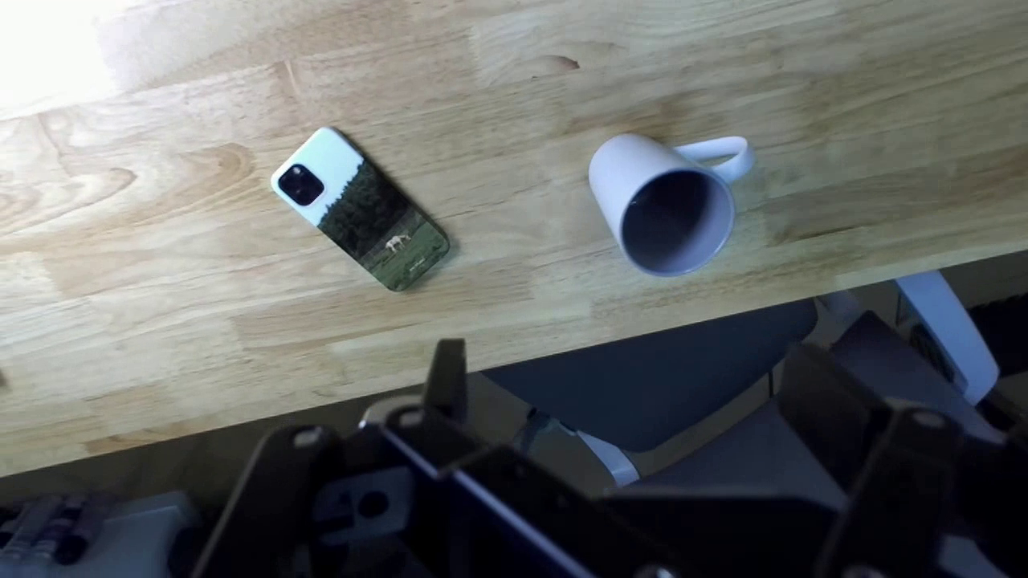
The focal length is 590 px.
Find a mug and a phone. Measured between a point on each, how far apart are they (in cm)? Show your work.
Mug: at (662, 193), depth ≈ 52.0 cm
Phone: at (330, 183), depth ≈ 49.0 cm
Offset in the image plane ≈ 28.3 cm
Depth offset = 52.0 − 49.0 = 3.0 cm
Distance = √(offset in the image plane² + depth offset²) = √(28.3² + 3.0²) = 28.5 cm
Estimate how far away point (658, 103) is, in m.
0.50
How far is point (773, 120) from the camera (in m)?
0.52
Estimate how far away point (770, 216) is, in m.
0.56
